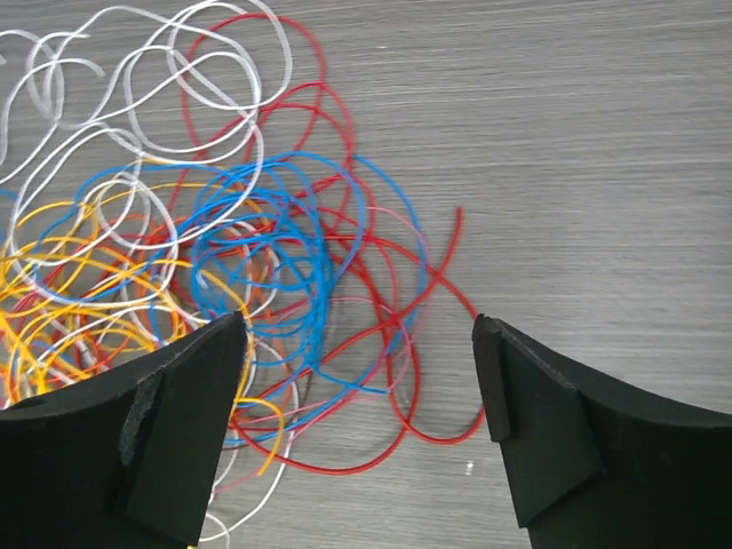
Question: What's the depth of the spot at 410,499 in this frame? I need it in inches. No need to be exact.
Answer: About 11 in.

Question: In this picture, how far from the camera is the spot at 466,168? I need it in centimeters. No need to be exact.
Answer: About 29 cm.

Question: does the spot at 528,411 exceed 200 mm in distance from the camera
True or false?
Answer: False.

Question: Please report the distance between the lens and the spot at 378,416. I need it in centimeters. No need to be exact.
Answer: About 28 cm.

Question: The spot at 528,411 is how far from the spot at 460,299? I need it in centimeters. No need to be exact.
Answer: About 18 cm.

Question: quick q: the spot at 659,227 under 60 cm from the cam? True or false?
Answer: True.

